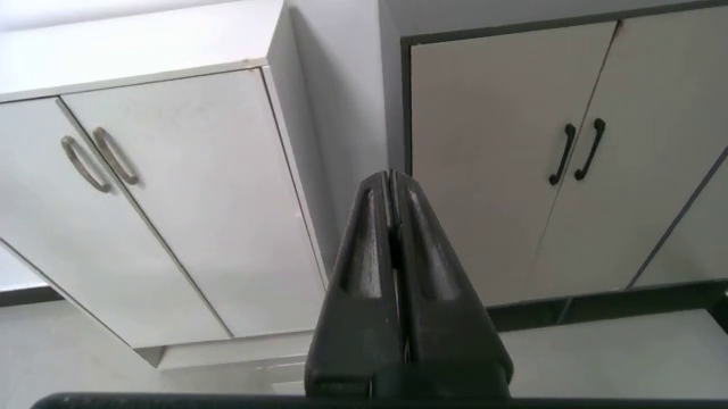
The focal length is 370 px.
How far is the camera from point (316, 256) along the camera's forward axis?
75.1cm
